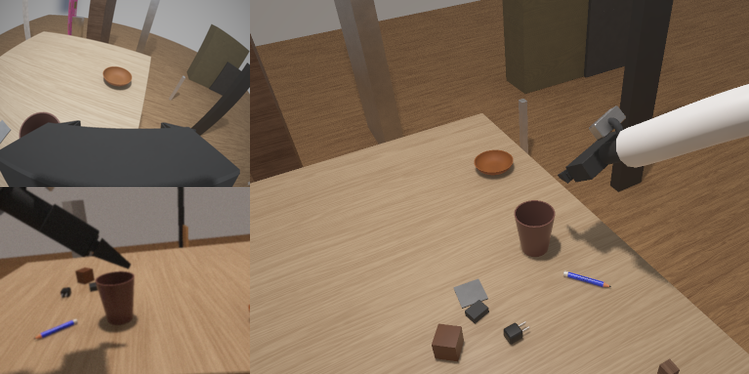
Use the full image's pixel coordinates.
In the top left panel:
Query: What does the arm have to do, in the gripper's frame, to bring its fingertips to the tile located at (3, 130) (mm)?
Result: left: 333, down: 72 and forward: 52
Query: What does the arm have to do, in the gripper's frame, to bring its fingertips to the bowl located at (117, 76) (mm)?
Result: left: 34, up: 72 and forward: 342
